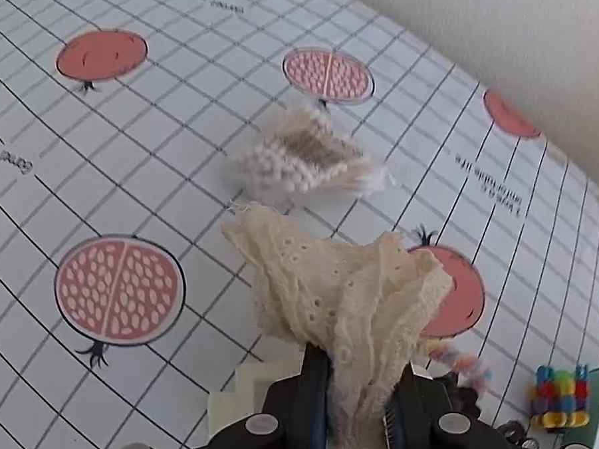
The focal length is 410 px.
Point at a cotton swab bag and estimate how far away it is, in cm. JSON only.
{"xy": [300, 158], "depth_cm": 20.9}
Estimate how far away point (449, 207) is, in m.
0.278
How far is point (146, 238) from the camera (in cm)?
19.9
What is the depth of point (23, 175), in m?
0.184
